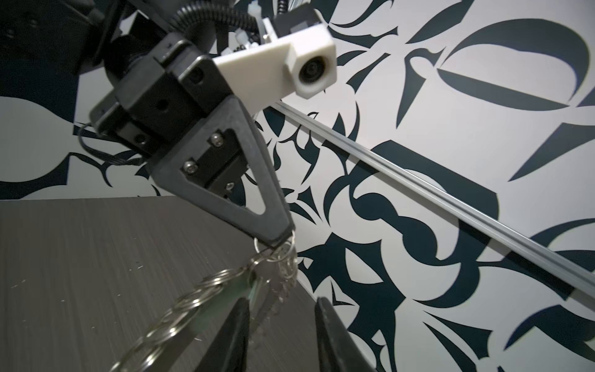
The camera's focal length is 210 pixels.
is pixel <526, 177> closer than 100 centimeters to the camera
yep
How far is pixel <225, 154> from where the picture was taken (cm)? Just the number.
12.9
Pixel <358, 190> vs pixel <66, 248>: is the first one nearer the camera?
nope
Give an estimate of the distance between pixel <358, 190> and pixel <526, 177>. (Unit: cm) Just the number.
31.2
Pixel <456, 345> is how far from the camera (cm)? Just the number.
44.3
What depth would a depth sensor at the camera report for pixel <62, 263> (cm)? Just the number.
38.4
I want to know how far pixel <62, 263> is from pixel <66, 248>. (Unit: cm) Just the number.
3.7
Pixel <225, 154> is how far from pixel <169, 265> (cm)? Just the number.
46.1
